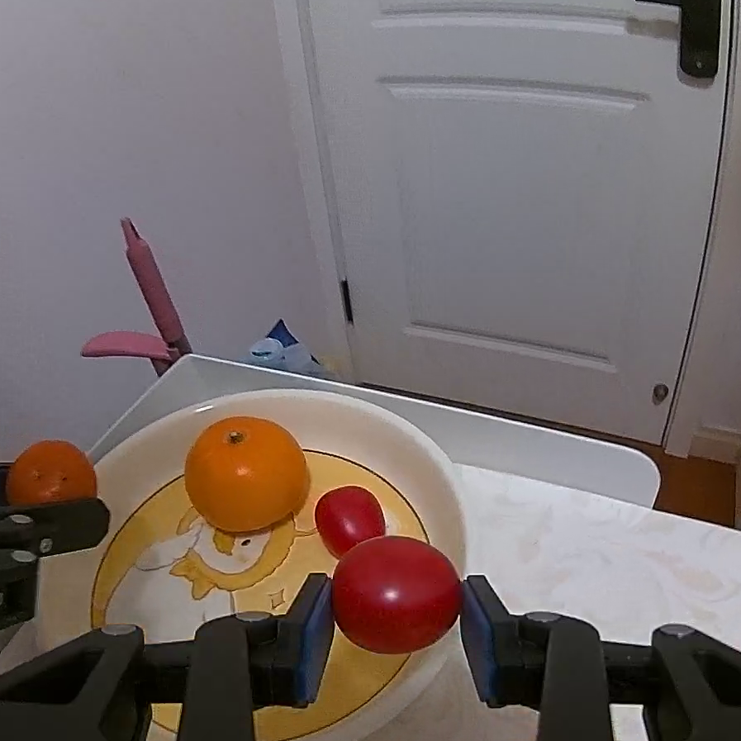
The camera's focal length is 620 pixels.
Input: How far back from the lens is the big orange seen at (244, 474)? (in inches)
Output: 11 in
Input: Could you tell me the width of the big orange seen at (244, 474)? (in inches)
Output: 2 in
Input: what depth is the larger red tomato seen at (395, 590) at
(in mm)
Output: 131 mm
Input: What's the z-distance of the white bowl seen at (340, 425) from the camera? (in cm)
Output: 31 cm
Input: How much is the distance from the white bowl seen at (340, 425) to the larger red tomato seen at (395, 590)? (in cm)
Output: 19 cm
